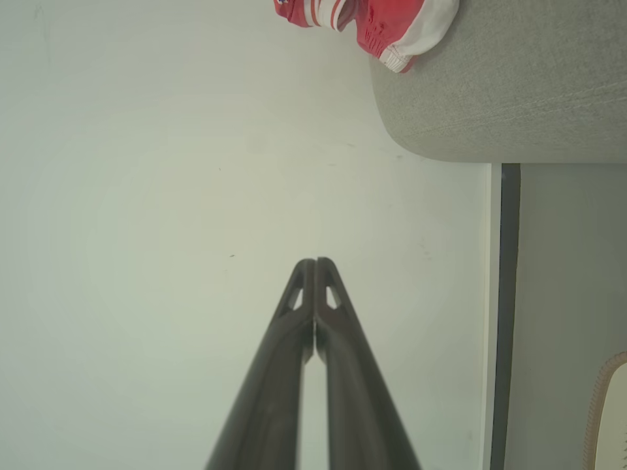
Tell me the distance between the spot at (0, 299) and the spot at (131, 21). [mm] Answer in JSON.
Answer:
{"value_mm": 576}
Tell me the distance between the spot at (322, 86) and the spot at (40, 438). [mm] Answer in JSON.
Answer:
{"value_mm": 958}
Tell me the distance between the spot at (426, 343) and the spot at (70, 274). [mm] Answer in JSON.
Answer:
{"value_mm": 755}
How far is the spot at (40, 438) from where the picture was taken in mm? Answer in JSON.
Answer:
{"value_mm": 664}
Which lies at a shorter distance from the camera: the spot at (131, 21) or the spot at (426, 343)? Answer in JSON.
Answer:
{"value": "spot at (131, 21)"}
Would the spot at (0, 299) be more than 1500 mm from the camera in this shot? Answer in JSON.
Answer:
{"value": false}
